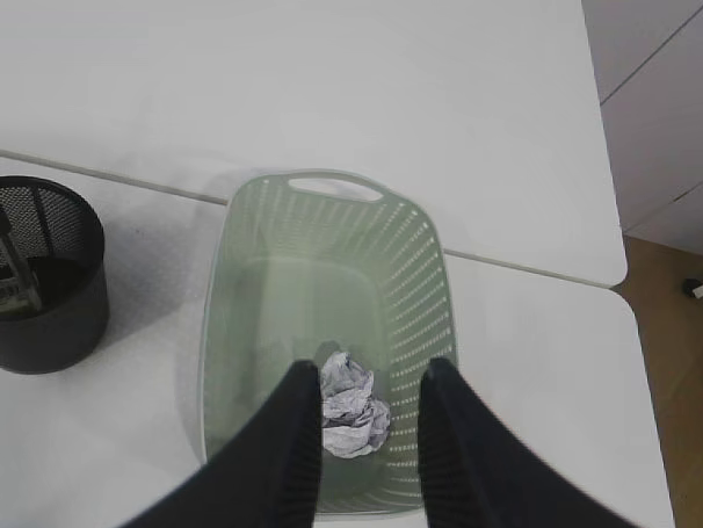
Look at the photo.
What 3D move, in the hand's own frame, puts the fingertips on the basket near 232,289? left by 0.096 m / down by 0.125 m / forward by 0.278 m
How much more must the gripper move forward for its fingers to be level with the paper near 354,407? roughly 0.190 m
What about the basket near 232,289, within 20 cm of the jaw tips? no
